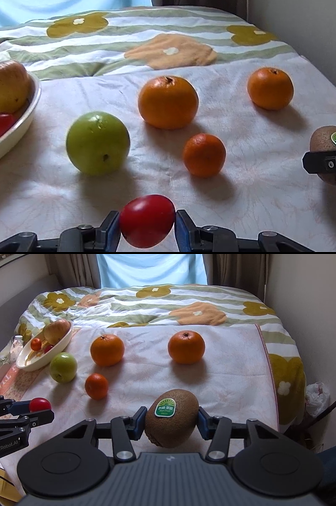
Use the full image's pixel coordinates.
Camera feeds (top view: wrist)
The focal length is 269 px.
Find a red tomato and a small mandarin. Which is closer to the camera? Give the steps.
Red tomato: pixel (148, 219), depth ≈ 13.1 cm
Small mandarin: pixel (204, 149), depth ≈ 21.4 cm
Comparison: 13.1 < 21.4
Closer to the camera: red tomato
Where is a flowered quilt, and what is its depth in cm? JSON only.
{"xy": [118, 32], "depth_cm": 92.0}
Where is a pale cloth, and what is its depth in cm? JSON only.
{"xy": [262, 195], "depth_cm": 21.3}
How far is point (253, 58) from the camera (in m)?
0.75
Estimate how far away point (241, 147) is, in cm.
25.4
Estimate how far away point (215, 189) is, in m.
0.22
